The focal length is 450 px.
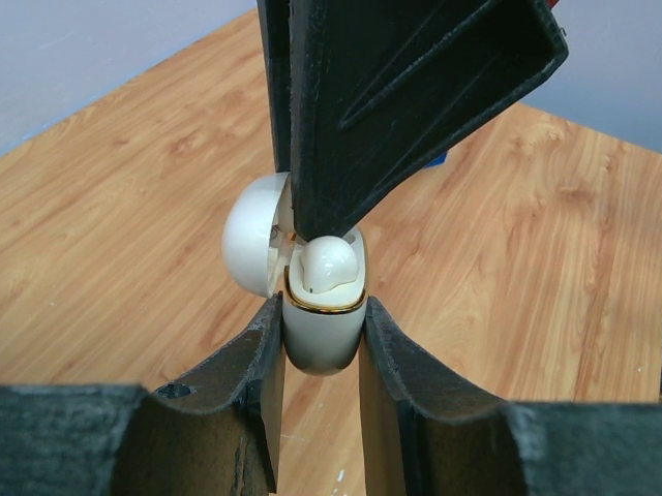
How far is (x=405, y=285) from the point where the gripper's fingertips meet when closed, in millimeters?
301

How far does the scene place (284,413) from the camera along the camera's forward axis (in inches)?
13.87

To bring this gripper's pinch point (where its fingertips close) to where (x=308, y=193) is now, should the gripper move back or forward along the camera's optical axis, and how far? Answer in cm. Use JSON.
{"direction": "back", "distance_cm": 3.2}

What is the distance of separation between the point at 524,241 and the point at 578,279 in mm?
66

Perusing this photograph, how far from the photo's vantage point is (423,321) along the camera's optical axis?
416 mm

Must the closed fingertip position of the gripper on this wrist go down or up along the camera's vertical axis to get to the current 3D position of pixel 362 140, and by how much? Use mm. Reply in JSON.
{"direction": "up", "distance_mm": 46}

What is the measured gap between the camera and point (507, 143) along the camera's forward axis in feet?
1.964

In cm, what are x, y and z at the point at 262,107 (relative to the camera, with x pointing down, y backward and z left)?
(-18.8, -60.1, 9.3)

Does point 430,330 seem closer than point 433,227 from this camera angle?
Yes

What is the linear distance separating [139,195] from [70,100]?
0.185 meters

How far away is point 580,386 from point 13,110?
645 mm

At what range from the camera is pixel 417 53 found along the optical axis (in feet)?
0.345

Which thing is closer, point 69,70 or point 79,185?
point 79,185

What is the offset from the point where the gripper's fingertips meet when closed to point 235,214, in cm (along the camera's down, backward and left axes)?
(-2.7, 3.8, 2.2)

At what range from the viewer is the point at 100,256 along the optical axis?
42.9 cm

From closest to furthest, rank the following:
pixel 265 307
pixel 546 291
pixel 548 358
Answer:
pixel 265 307
pixel 548 358
pixel 546 291

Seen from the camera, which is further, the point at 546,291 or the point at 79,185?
the point at 79,185

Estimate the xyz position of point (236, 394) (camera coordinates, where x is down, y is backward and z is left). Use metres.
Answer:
(0.024, -0.073, 0.016)

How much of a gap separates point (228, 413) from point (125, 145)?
0.544m

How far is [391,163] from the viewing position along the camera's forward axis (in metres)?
0.120

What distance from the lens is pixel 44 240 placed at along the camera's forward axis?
0.436 meters

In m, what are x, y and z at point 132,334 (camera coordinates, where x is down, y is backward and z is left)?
(0.074, -0.383, 0.171)

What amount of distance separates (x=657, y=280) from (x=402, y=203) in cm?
28.2

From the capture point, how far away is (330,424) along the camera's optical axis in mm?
350

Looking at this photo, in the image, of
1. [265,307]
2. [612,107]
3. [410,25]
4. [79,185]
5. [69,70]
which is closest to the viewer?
[410,25]

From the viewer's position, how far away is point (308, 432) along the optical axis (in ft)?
1.131

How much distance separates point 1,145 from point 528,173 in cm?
62.5
